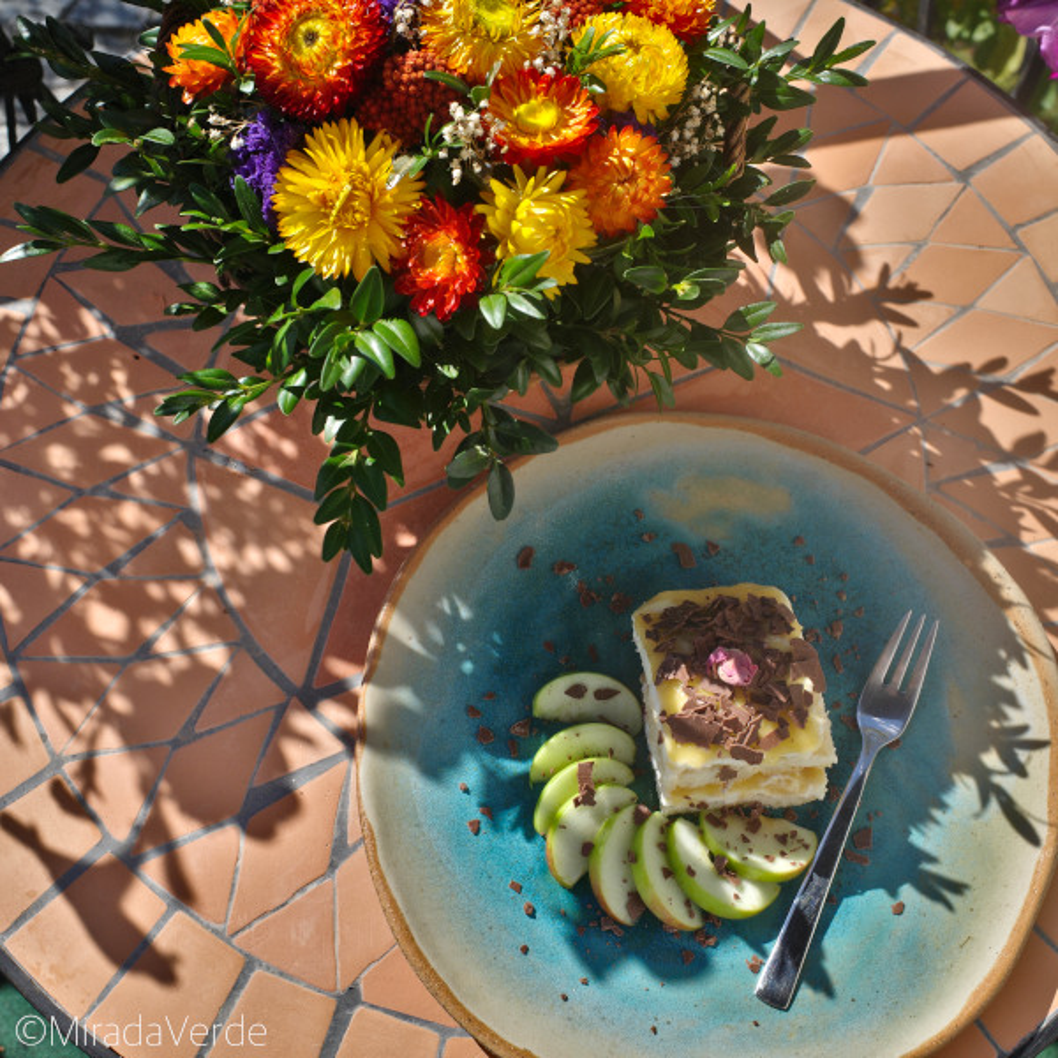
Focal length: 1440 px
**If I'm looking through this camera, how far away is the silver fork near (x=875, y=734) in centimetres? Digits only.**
52.8

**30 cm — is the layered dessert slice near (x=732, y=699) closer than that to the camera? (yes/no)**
No.

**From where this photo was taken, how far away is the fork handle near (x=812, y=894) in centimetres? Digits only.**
51.2

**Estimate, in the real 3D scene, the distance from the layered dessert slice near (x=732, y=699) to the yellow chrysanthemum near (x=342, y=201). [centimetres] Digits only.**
22.9

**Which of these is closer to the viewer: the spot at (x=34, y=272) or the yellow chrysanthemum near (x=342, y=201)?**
yellow chrysanthemum near (x=342, y=201)

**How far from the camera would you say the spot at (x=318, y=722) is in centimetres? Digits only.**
55.3

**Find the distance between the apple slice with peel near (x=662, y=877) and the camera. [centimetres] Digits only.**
51.6

